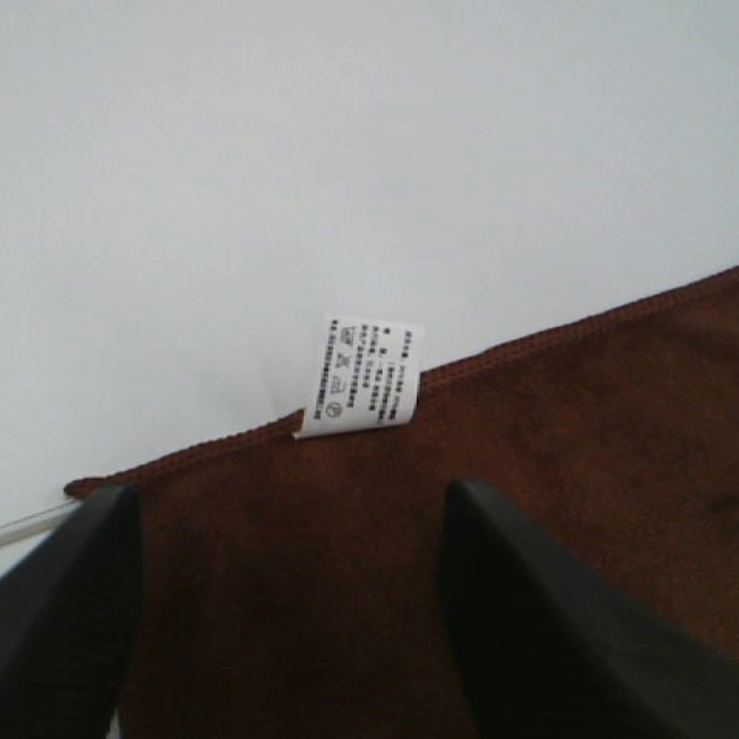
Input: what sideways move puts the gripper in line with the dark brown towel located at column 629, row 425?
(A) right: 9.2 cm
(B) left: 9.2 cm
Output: (A)
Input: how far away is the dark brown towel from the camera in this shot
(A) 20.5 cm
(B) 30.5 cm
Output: (A)
